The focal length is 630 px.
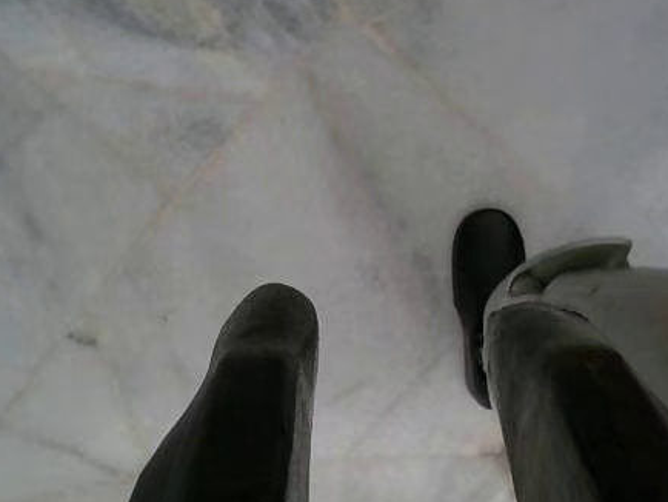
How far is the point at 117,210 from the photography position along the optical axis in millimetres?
642

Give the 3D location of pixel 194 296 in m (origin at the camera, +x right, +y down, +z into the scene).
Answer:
(-0.142, 0.047, 0.640)

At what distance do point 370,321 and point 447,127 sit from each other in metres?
0.202

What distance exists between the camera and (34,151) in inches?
25.45

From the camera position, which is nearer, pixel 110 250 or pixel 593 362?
pixel 593 362

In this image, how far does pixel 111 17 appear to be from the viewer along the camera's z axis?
623mm

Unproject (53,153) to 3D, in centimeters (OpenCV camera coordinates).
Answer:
(-28.3, -9.8, 64.4)

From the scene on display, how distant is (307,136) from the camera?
2.003 ft

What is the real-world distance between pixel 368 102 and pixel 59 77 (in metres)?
0.308

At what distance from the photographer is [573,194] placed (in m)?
0.584

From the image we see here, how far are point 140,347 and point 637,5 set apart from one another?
0.584 metres

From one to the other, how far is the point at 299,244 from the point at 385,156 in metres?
0.120

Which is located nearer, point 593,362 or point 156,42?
point 593,362

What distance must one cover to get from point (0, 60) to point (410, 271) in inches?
18.05

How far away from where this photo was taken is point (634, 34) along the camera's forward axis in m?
0.567

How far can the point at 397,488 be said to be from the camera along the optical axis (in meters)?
0.629

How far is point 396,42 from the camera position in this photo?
1.943 feet

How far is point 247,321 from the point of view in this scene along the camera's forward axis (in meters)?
0.083

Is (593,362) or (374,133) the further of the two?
(374,133)

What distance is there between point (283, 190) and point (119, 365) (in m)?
0.256

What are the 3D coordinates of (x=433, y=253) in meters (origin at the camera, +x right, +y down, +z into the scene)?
(0.097, 0.003, 0.606)
